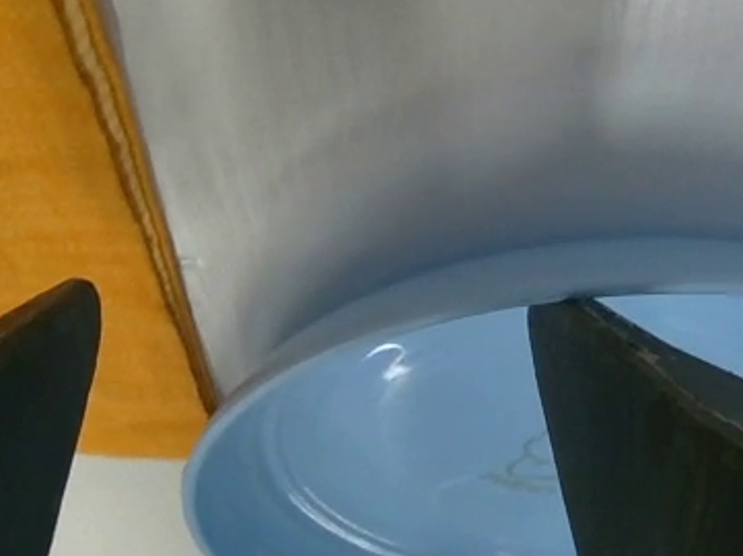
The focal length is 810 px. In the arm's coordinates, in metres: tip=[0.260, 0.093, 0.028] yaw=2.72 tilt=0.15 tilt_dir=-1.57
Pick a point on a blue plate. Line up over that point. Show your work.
Blue plate: at (455, 524)
Where the gripper would land: (317, 229)
Gap right in the picture ≈ 0.044 m
Gap up in the picture ≈ -0.138 m
Picture right, in the arm's axes = (cos(yaw), sin(yaw)) = (cos(2.72), sin(2.72)) = (-0.912, 0.409)
Picture up, in the arm's axes = (-sin(yaw), cos(yaw)) = (-0.409, -0.912)
Move = gap right × picture right + gap up × picture up = 0.044 × (-0.912, 0.409) + (-0.138) × (-0.409, -0.912) = (0.016, 0.144) m
Target = tip + move = (0.260, 0.093) + (0.016, 0.144) = (0.276, 0.237) m
Distance to move = √(0.016² + 0.144²) = 0.145 m
Lined up before moving (within 0.02 m)? 0.145 ≥ 0.02, so no
